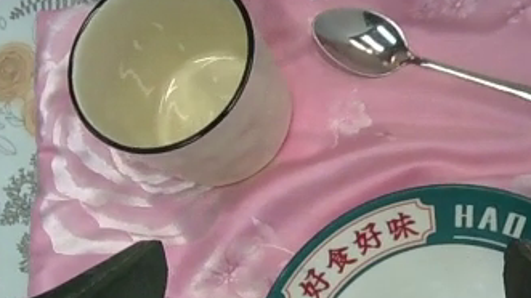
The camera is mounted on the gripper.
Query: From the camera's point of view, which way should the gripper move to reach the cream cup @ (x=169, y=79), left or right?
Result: Left
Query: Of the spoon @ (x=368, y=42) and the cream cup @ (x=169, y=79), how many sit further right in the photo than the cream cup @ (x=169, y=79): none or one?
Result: One
